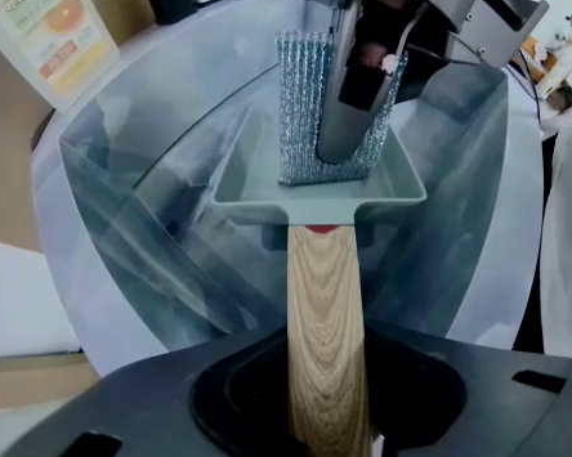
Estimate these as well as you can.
Depth of the pan from the viewer? [centimetres] Tell me briefly. If something is missing from the image, reply "none".

16.9 centimeters from the camera.

Is distance camera to the spot at pixel column 367, row 144 smaller than 30 centimeters? Answer yes or no.

yes

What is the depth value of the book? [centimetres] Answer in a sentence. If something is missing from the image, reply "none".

none

